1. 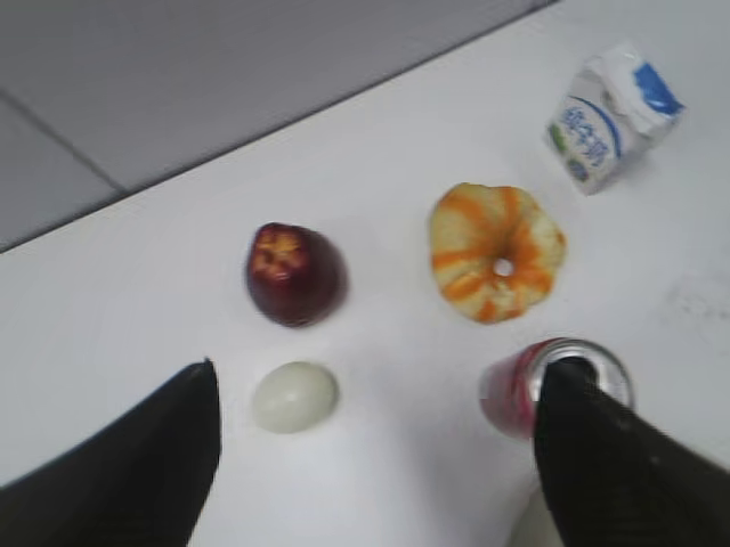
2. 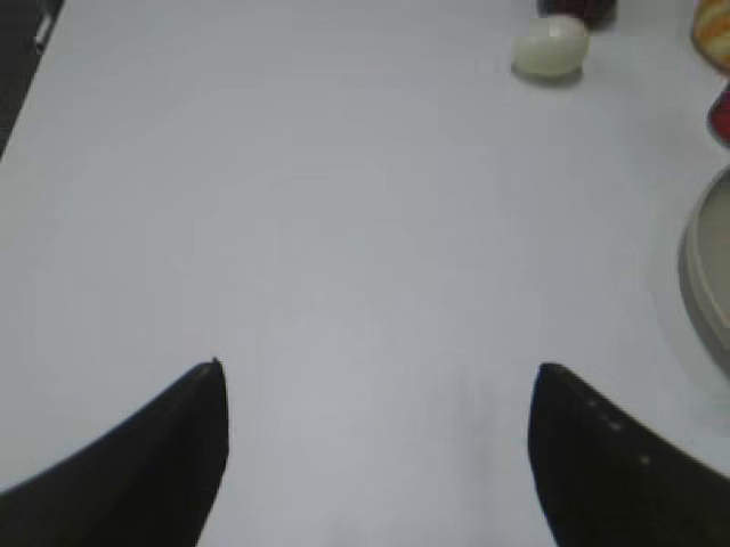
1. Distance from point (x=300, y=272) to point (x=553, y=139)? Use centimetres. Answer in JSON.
{"answer_cm": 23.0}
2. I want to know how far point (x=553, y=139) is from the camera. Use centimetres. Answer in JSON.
{"answer_cm": 44.8}
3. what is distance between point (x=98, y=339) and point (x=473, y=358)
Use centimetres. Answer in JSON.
{"answer_cm": 23.6}
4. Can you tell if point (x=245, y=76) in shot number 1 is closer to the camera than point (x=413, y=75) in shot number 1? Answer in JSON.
{"answer": true}
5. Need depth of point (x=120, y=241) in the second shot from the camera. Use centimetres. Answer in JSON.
{"answer_cm": 39.4}
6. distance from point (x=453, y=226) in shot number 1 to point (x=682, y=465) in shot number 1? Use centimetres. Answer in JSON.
{"answer_cm": 32.2}
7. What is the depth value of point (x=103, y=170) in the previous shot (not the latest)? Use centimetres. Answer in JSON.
{"answer_cm": 44.0}
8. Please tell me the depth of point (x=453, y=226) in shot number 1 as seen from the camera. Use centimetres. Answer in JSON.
{"answer_cm": 39.8}
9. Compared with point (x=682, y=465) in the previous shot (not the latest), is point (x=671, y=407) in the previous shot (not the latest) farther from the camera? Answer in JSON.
{"answer": true}
